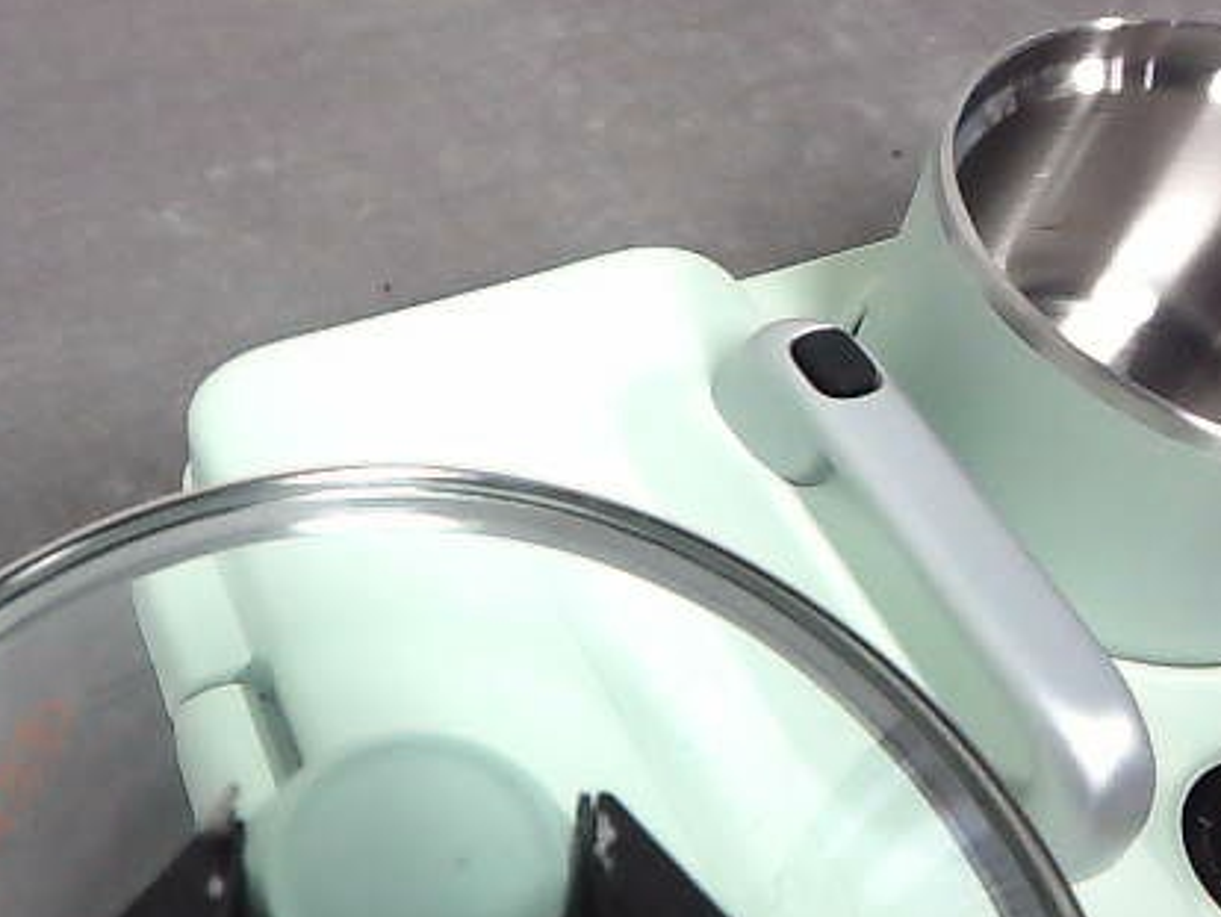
Question: To shift a zoomed-in viewing window from the lid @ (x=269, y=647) over to the handle, would the window move left or right?
Answer: Right

Question: If the handle were slid straight up to the top edge of the photo, would it still be in the left half?
Answer: No

Question: Is it true that the handle is closer to the camera than the lid?
Answer: No

Question: Which vertical rule-of-thirds line is the lid nearer to: left or right?
Answer: Left

Question: If something moved straight from the lens to each object at the same pace, which trip, to the lid or the handle, would be quicker?
Answer: The lid

